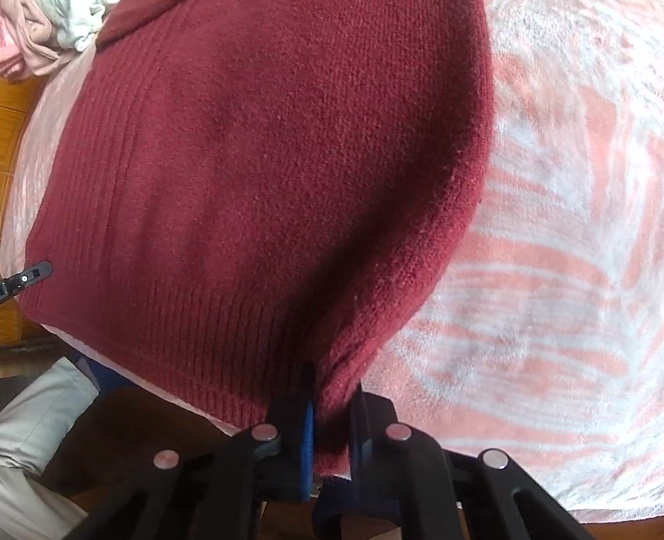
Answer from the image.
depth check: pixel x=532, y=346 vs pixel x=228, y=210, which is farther My answer is pixel x=228, y=210.
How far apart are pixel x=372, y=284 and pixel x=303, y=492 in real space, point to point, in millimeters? They're about 70 millimetres apart.
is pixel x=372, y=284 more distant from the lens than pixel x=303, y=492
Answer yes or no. Yes
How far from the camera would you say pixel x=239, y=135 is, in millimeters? 129 millimetres.
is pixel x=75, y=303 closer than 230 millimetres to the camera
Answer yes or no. Yes
